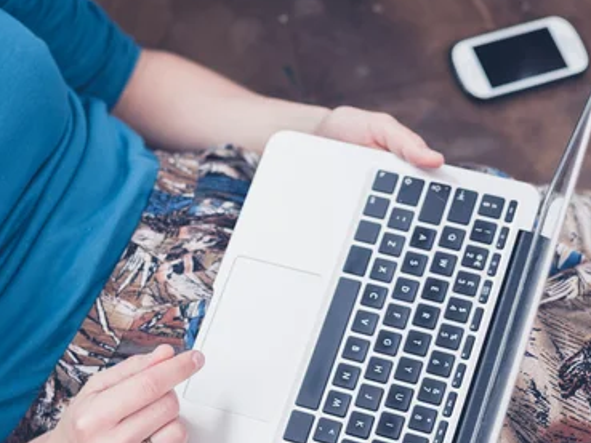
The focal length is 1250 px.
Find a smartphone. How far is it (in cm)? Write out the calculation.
Pixel: (519, 58)
Edge pixels: (455, 71), (583, 43)
Size in the image = sqrt((583 - 455)^2 + (71 - 43)^2) = 131 px
True size: about 11.3 cm
Depth = focal length * true size / size in the image = 1250 * 11.3 / 131 = 107.8 cm
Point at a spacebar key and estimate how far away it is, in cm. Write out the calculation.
Pixel: (327, 344)
Edge pixels: (306, 407), (349, 279)
Size in the image = sqrt((349 - 306)^2 + (407 - 279)^2) = 135 px
True size: about 9.0 cm
Depth = focal length * true size / size in the image = 1250 * 9.0 / 135 = 83.3 cm
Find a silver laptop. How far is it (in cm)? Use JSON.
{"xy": [359, 370], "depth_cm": 83.1}
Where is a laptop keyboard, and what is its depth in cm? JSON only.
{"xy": [383, 386], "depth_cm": 82.5}
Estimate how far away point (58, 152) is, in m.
0.896
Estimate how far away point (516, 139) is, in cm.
107.3
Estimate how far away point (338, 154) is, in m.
0.873
